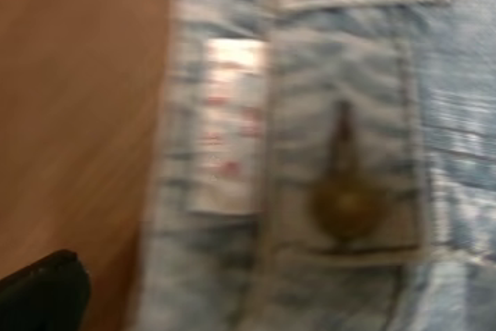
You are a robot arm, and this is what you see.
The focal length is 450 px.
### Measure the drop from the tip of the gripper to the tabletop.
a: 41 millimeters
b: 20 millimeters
a: 41 millimeters

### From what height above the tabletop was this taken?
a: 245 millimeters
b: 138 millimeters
b: 138 millimeters

